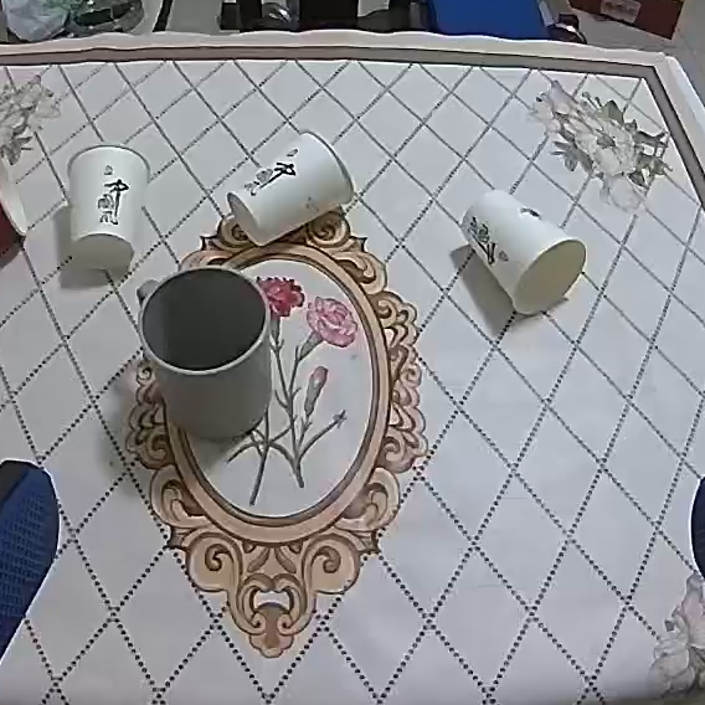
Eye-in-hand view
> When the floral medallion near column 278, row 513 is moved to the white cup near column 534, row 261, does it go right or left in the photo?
right
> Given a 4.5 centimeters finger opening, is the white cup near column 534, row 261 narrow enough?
no
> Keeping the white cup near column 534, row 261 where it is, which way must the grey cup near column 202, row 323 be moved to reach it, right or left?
right
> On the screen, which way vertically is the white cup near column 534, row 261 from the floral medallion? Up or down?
up
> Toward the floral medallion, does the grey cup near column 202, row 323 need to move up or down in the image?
down
